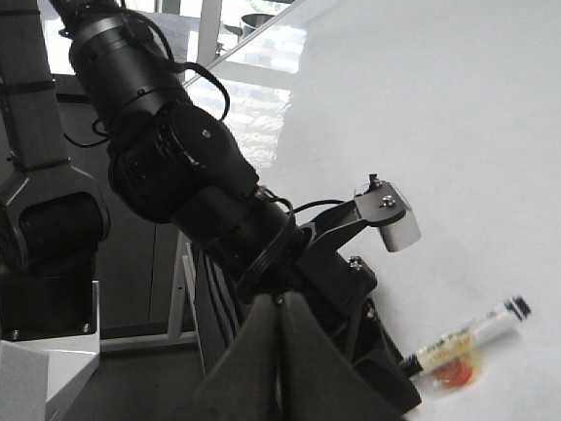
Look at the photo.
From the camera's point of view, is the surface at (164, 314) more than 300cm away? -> no
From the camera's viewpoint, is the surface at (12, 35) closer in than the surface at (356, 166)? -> yes
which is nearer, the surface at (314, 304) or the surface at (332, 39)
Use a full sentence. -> Between the surface at (314, 304) and the surface at (332, 39), the one more in the foreground is the surface at (314, 304).
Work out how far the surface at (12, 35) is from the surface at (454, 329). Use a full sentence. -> Measured point to point, the surface at (12, 35) and the surface at (454, 329) are 41.6cm apart.
